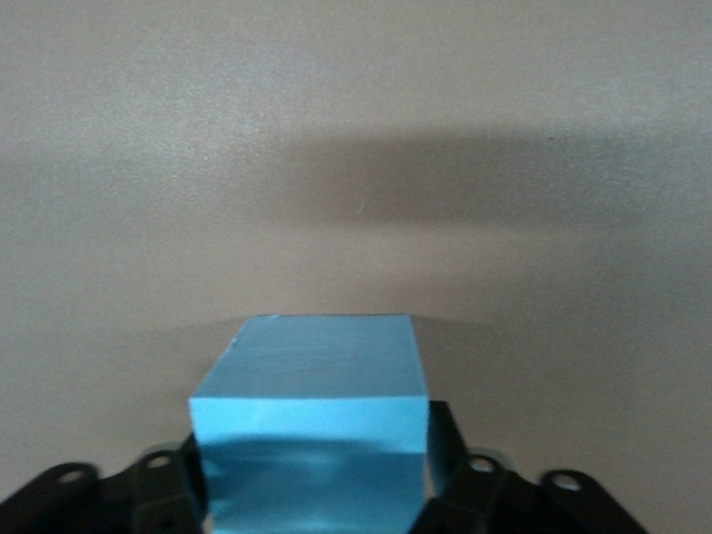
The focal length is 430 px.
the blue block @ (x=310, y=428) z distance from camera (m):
0.112
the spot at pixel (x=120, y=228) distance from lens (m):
0.154
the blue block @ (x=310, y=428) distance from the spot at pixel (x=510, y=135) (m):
0.112
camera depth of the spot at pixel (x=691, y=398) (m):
0.169
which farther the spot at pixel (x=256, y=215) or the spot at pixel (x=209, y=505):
spot at pixel (x=256, y=215)
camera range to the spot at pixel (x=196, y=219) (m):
0.153
